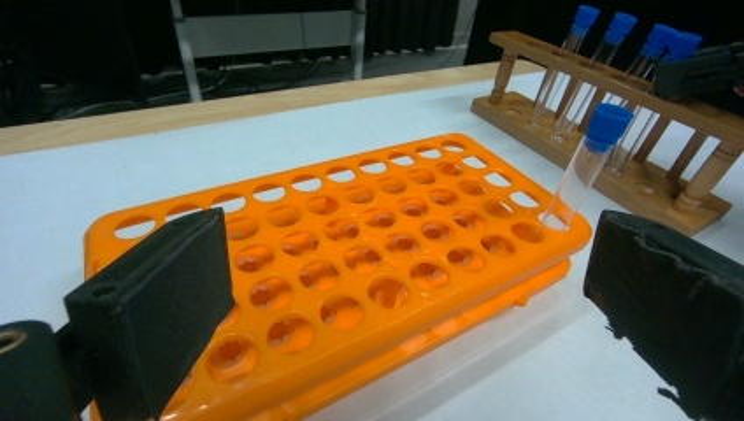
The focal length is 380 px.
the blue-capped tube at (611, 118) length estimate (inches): 2.7
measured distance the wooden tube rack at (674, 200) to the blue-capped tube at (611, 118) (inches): 7.7
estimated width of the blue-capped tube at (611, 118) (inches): 0.6
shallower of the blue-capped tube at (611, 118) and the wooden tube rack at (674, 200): blue-capped tube
